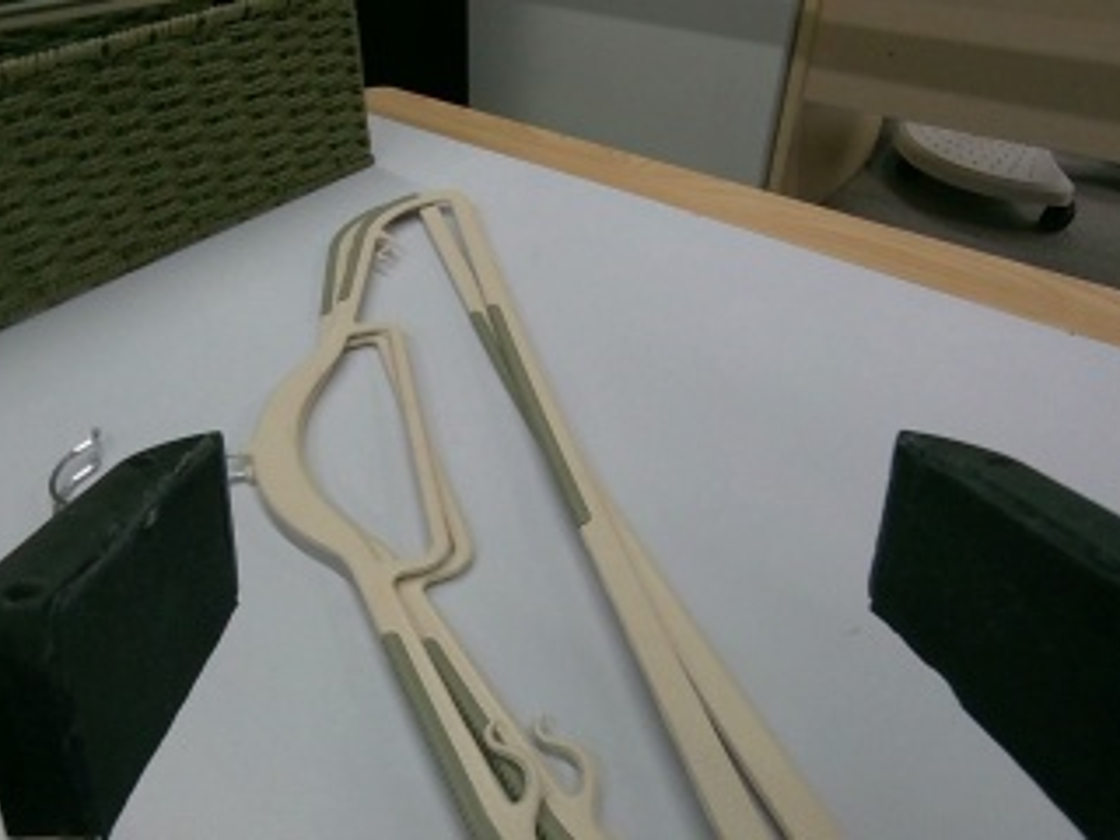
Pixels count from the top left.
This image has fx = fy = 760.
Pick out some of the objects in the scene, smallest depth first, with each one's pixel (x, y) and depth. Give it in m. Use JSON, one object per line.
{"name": "beige plastic clothes hanger", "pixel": [740, 775], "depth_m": 0.215}
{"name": "beige plastic clothes hanger", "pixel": [505, 782], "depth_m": 0.216}
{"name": "metal hook", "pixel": [82, 463], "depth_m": 0.322}

